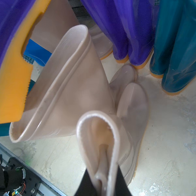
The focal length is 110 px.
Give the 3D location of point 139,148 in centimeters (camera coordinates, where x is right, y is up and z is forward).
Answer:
(12.2, -13.8, 32.0)

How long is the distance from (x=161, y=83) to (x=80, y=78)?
296mm

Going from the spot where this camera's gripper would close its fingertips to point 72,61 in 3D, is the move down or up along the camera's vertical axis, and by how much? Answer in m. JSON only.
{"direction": "up", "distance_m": 0.095}

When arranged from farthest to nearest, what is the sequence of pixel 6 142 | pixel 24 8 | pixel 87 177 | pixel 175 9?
pixel 6 142
pixel 175 9
pixel 24 8
pixel 87 177

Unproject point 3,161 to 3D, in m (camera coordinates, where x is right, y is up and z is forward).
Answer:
(-0.429, -0.271, 0.522)

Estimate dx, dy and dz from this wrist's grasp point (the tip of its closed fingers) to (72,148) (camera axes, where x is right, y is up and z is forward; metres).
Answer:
(-0.096, -0.122, 0.311)

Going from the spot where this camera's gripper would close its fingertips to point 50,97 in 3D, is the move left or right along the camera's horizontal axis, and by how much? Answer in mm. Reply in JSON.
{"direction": "left", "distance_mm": 66}

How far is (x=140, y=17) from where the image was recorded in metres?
0.232

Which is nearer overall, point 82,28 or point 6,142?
point 82,28

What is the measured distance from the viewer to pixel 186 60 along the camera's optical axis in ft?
0.552

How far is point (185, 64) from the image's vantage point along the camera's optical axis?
0.593 ft

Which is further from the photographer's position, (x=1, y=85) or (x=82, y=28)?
(x=82, y=28)

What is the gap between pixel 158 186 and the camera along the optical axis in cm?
27.9

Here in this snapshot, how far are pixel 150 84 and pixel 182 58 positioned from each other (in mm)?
205

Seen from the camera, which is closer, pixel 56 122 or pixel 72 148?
pixel 56 122

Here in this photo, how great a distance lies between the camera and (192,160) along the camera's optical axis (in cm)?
26.8

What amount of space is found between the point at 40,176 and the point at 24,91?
0.425 meters

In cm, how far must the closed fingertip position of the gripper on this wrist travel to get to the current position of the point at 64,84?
10.1

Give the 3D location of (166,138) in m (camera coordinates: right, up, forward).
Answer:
(0.195, -0.107, 0.303)

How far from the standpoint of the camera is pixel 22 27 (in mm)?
113

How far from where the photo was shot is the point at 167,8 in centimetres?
15.5

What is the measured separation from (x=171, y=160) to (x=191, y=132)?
8.8cm

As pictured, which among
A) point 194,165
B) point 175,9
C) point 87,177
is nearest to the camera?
point 87,177

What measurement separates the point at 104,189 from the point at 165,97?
347 millimetres

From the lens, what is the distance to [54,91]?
14.5 cm

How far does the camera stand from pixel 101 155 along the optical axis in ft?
0.278

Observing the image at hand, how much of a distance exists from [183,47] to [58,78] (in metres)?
0.176
